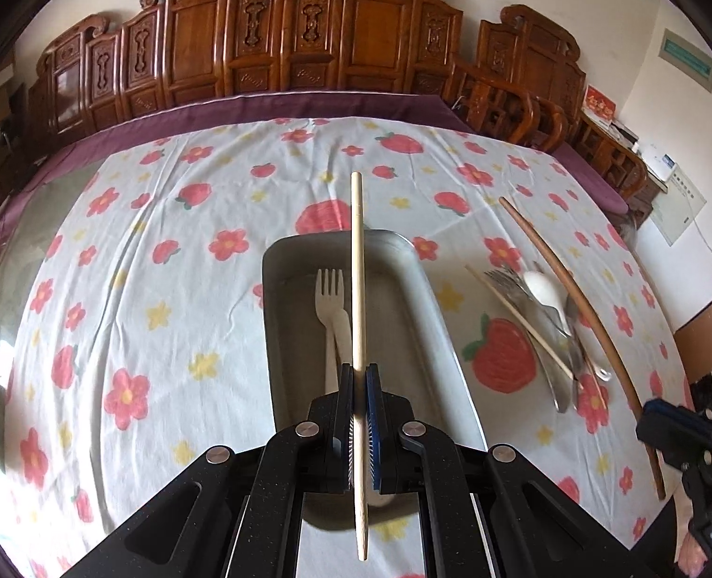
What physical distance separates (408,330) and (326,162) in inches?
10.86

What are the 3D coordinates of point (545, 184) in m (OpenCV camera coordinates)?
(0.391, -0.221, 0.476)

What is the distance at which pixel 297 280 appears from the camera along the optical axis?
25.7cm

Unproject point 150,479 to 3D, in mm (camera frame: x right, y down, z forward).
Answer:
(-164, 147, 146)

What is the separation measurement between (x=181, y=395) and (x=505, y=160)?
2.129 feet

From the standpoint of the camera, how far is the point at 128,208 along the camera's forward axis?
1.009 ft

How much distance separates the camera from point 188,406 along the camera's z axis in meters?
0.188

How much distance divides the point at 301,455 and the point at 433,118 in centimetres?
102.4

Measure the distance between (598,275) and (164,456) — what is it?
59.1 cm

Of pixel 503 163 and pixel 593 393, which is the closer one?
pixel 593 393

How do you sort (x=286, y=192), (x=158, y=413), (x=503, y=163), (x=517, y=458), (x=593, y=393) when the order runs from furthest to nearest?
1. (x=503, y=163)
2. (x=286, y=192)
3. (x=593, y=393)
4. (x=158, y=413)
5. (x=517, y=458)

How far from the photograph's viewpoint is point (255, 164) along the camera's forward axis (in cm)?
37.4

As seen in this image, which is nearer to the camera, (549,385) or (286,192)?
(549,385)

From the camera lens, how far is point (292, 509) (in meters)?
0.049

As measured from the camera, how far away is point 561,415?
21.3 centimetres

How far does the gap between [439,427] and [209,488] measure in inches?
7.58

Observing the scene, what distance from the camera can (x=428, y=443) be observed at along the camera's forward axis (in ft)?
0.230

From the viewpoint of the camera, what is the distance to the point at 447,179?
0.404 metres

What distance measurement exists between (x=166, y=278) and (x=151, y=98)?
1137mm

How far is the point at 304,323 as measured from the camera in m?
0.241

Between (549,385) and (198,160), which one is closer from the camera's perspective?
(549,385)

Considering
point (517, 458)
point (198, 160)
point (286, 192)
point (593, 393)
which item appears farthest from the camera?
point (198, 160)

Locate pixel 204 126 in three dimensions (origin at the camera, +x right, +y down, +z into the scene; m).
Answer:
(-0.454, -0.491, 0.679)
